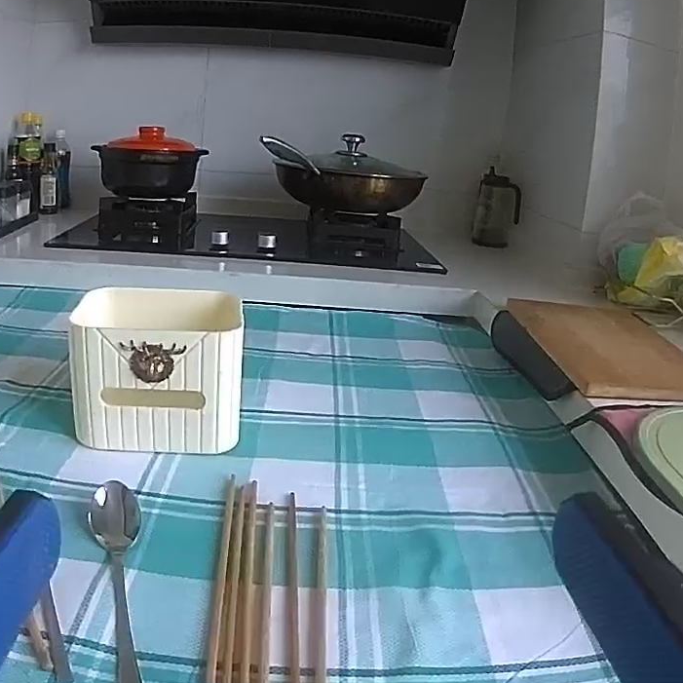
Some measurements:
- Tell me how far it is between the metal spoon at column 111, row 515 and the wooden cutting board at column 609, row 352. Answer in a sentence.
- I get 591mm.
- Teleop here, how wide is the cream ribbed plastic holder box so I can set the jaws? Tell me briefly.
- About 156mm, judging by the image.
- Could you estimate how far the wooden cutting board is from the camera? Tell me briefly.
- Roughly 673mm.
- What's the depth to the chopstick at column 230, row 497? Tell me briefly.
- Roughly 485mm from the viewpoint.
